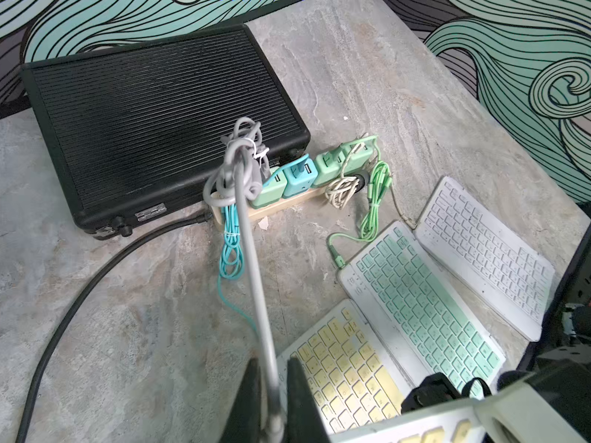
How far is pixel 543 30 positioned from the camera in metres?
0.530

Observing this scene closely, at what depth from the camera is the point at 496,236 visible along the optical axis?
18.66 inches

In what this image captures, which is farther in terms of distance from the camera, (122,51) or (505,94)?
(505,94)

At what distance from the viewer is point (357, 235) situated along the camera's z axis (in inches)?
15.45

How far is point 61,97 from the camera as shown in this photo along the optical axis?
0.854 feet

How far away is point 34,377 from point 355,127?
532 millimetres

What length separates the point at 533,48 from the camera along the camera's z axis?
55.0 cm

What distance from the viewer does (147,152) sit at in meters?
0.271

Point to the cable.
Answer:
(249,245)

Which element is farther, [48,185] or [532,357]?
[532,357]

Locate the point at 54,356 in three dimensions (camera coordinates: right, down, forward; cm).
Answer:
(-25.6, 13.5, 23.8)

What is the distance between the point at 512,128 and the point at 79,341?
0.900m

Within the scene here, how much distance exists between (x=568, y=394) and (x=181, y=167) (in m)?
0.327

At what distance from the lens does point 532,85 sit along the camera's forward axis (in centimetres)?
57.8

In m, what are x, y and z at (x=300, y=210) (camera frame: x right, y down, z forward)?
(0.005, -0.015, 0.377)

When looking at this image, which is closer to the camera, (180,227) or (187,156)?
(187,156)

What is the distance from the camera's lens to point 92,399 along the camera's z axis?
0.780ft

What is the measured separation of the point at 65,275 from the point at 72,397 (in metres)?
0.121
